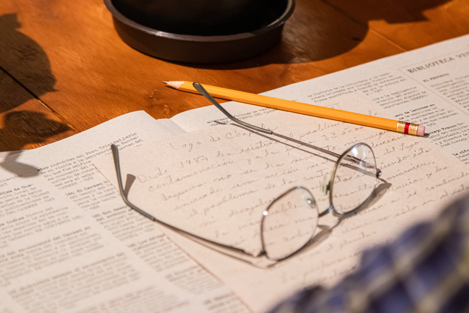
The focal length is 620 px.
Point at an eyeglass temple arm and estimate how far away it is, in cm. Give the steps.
Location: (268, 131)
Opposite edges: (192, 85), (378, 175)
Size in pixels = √((378 - 192)² + (175 - 85)²) = 207 px
True size ≈ 14.7 cm
Depth = focal length · true size / size in pixels = 620 · 14.7 / 207 = 44.0 cm
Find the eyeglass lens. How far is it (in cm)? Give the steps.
Location: (289, 222)
Opposite edges: (269, 258), (307, 190)
Size in pixels = √((307 - 269)² + (258 - 190)²) = 78 px
True size ≈ 4.4 cm
Depth = focal length · true size / size in pixels = 620 · 4.4 / 78 = 35.0 cm
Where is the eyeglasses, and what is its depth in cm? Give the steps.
Location: (295, 201)
Opposite edges: (130, 206), (375, 186)
Size in pixels = √((375 - 130)² + (206 - 186)²) = 246 px
True size ≈ 14.3 cm
Depth = focal length · true size / size in pixels = 620 · 14.3 / 246 = 36.0 cm
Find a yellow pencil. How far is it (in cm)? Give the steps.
Location: (305, 109)
Opposite edges: (165, 83), (424, 131)
Size in pixels = √((424 - 165)² + (131 - 83)²) = 263 px
True size ≈ 18.5 cm
Depth = focal length · true size / size in pixels = 620 · 18.5 / 263 = 43.6 cm
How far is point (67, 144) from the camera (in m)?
0.406
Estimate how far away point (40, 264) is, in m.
0.342
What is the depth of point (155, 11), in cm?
44.9
